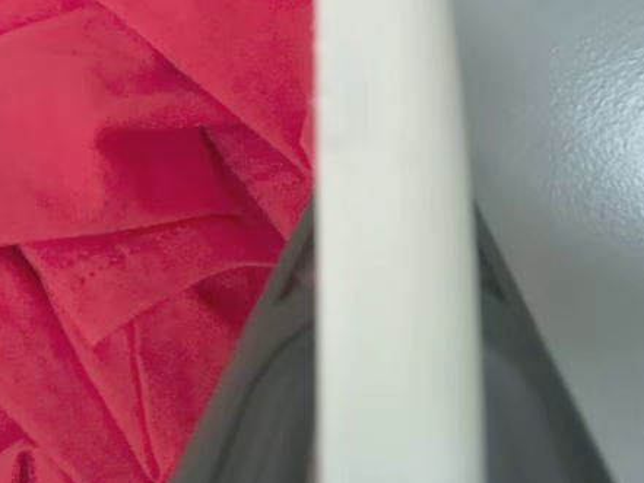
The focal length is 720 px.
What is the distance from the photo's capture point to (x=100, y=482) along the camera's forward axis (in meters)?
0.162

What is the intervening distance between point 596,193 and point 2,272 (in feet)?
0.465

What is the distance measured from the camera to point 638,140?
0.176 metres

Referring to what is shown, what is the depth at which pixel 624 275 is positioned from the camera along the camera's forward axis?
0.184m

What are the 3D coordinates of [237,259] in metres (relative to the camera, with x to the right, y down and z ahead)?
(-0.017, 0.003, 0.152)

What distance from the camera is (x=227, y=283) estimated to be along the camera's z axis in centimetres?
15.8

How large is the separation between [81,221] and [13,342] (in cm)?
3.4

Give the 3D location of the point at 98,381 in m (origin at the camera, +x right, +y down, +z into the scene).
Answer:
(-0.045, 0.028, 0.155)

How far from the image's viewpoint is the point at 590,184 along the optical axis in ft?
0.596

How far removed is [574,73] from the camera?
17.9cm

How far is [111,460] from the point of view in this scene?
6.38 inches

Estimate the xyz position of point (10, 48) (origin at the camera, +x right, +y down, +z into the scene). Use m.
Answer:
(-0.063, -0.039, 0.144)

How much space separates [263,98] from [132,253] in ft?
0.136

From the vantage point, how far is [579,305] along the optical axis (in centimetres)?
18.9

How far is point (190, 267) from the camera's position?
150mm
